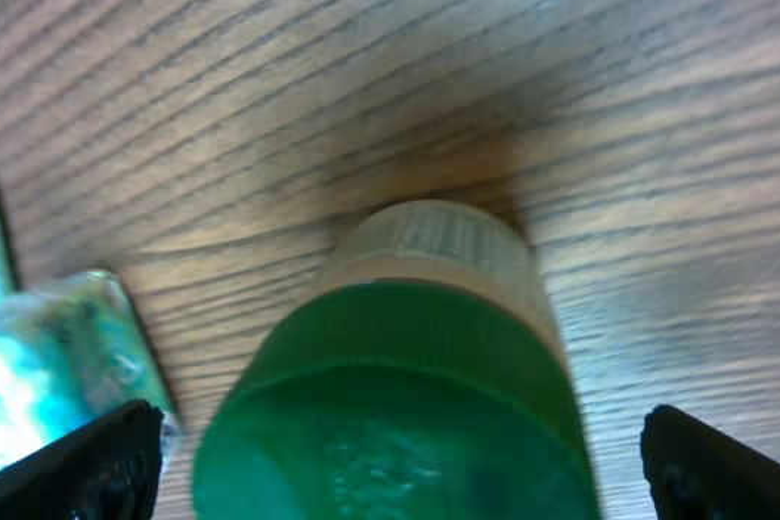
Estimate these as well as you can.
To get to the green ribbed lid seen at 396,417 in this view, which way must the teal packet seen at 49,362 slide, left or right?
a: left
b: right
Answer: b
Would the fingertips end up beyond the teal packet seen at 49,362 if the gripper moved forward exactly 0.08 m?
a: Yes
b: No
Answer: a
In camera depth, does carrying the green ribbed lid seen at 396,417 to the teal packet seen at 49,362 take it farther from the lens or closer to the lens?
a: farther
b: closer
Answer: a
